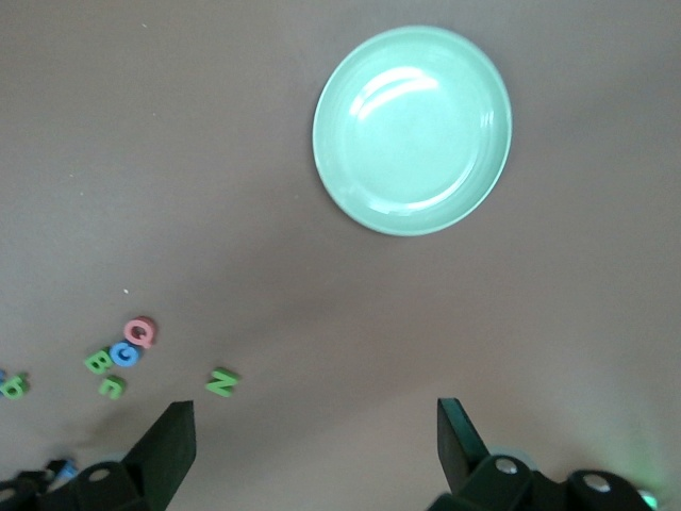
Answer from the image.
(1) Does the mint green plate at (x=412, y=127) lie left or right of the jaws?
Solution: right
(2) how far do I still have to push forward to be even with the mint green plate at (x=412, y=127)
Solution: around 28.1cm
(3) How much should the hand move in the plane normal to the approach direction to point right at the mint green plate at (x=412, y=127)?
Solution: 8.5cm to the right / 16.3cm up
